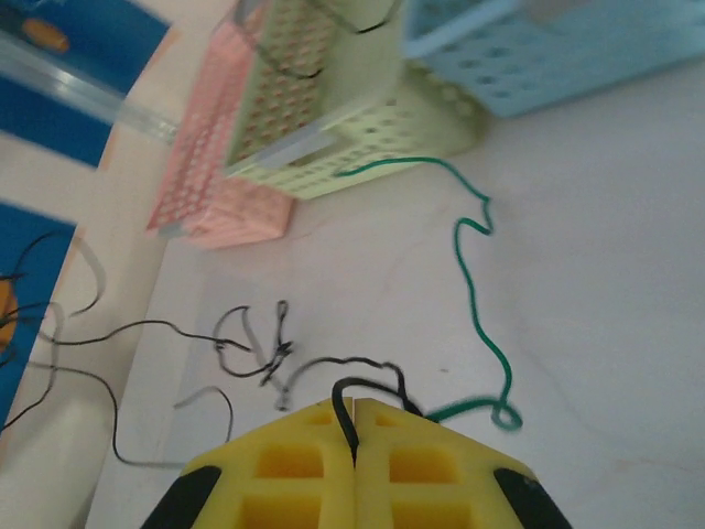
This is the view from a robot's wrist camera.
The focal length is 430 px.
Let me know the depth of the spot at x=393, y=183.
Somewhere near 32.2 cm.
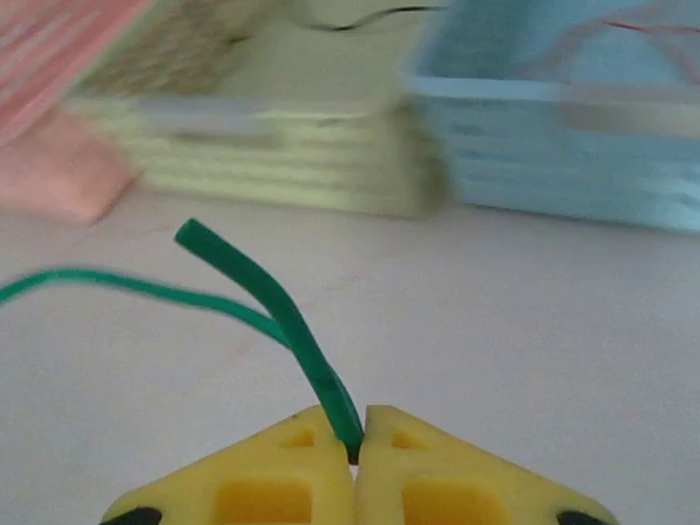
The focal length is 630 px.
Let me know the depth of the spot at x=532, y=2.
Somewhere near 37.9 cm.
